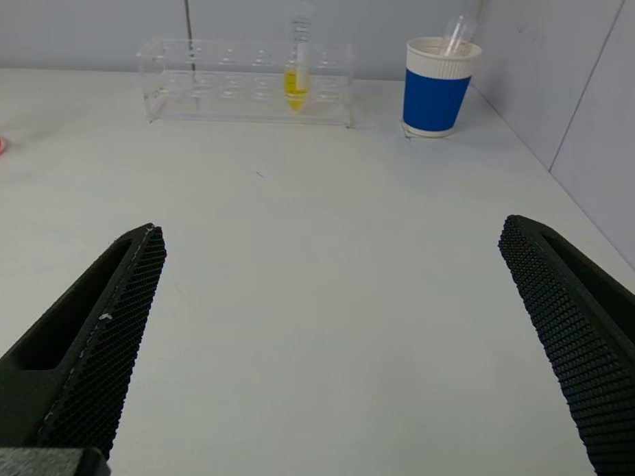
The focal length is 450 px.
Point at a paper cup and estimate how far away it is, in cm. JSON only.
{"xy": [439, 74], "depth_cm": 45.3}
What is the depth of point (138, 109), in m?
0.542
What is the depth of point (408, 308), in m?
0.299
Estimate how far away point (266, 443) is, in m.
0.223
